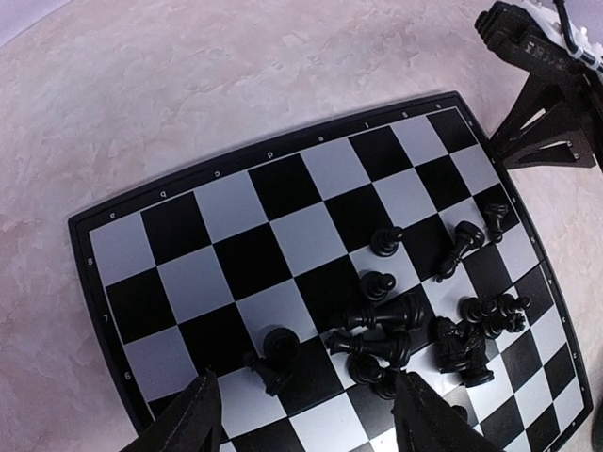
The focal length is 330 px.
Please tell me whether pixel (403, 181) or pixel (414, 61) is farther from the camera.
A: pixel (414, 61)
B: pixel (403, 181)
A: pixel (414, 61)

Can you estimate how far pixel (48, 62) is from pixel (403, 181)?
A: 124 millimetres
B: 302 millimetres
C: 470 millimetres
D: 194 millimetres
B: 302 millimetres

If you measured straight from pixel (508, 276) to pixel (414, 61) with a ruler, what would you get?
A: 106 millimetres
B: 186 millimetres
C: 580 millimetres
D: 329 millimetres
B: 186 millimetres

